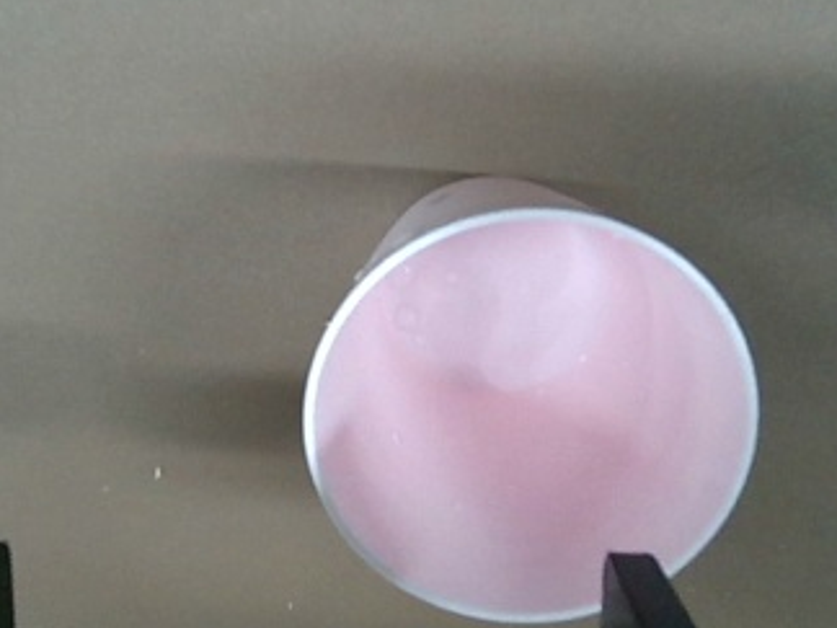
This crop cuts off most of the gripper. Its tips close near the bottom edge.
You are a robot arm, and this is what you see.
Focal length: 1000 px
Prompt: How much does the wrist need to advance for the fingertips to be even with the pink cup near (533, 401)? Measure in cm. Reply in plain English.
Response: Approx. 8.4 cm.

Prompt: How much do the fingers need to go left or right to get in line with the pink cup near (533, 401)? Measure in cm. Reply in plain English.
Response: Best guess: 5.0 cm to the right.

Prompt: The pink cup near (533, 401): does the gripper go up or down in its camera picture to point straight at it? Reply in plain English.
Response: Needs to go up.

